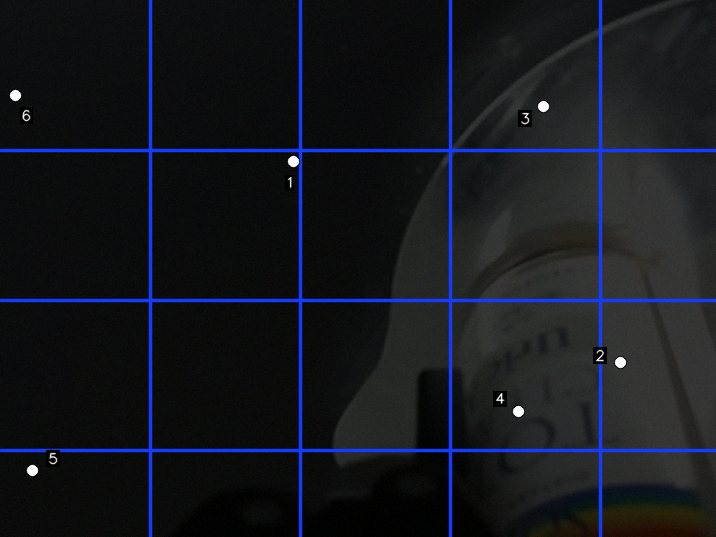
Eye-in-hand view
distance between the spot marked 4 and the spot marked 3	6 cm
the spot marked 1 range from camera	21 cm
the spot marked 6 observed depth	22 cm
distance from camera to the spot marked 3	18 cm
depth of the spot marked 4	15 cm
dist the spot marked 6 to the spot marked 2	14 cm
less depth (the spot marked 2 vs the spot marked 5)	the spot marked 2
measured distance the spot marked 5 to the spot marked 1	12 cm
